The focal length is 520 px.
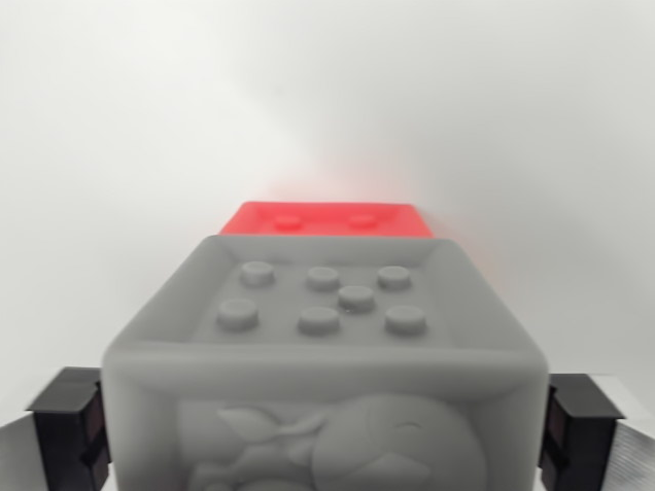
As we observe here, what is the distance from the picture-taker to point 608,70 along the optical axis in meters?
0.15

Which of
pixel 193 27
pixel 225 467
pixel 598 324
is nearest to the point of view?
pixel 225 467

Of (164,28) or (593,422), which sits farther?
(164,28)

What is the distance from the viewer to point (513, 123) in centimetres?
15.8

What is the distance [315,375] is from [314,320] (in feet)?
0.03

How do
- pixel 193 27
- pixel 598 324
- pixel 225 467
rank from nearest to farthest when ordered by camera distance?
pixel 225 467 → pixel 193 27 → pixel 598 324

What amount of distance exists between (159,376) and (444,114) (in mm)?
121

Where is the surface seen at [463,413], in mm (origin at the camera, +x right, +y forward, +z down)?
(18, 67, 22)

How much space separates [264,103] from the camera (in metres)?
0.16

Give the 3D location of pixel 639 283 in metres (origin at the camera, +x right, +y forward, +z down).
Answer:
(0.103, 0.171, 0.013)

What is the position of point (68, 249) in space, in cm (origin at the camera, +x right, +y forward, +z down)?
(-8.4, 17.1, 0.1)

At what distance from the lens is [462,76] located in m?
0.15

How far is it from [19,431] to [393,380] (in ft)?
0.20

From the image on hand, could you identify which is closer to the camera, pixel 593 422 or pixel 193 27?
pixel 593 422

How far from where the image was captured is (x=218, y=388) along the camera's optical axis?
6.6cm

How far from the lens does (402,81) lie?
0.508 ft

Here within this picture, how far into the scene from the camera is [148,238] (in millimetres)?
170

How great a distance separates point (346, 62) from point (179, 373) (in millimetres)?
115

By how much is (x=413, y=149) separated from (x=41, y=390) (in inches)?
4.56

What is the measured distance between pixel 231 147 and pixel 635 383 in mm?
159

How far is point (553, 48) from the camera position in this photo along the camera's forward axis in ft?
0.50

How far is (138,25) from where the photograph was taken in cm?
15.2
